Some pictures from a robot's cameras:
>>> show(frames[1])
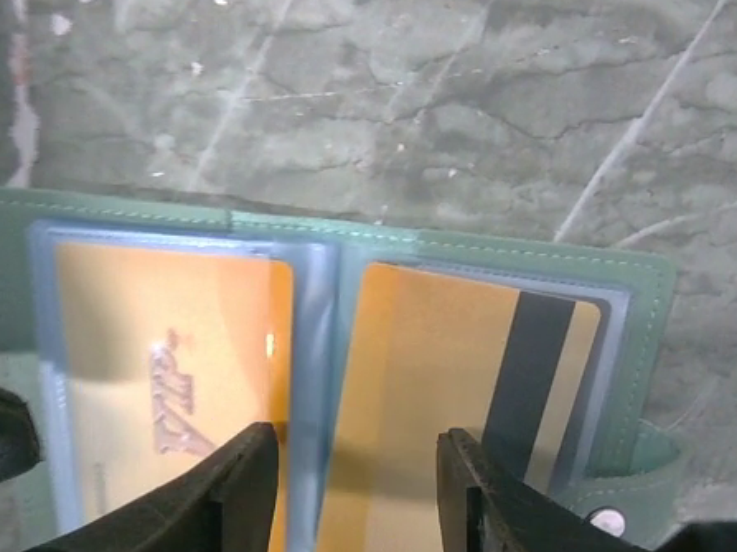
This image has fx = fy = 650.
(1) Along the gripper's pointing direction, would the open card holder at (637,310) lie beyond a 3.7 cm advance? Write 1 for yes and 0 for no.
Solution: 0
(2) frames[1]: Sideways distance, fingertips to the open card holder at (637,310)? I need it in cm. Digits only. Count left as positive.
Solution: -6.3
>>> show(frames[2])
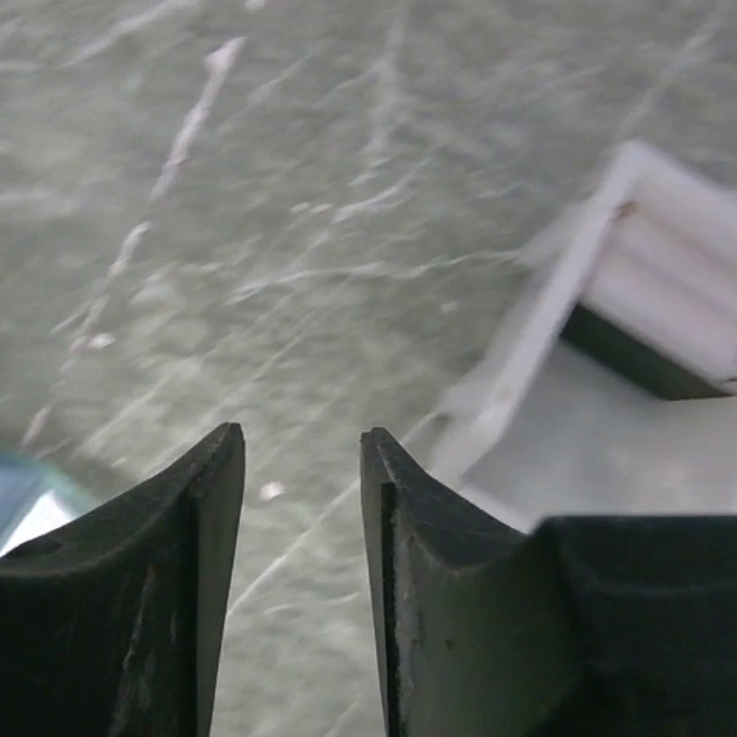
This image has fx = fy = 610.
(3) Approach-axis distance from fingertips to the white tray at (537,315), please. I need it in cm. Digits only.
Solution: 8.6
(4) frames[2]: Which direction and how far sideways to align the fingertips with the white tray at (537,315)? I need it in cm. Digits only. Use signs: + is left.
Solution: -8.7
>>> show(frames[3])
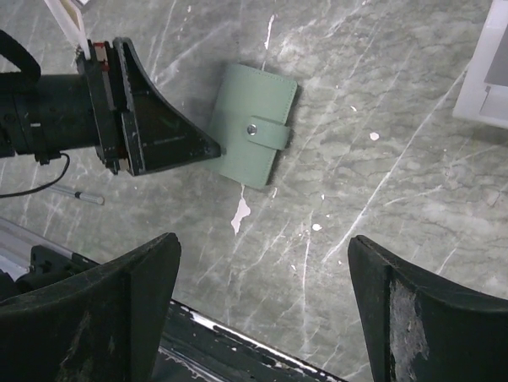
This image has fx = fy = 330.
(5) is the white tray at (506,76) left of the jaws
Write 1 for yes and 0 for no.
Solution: 0
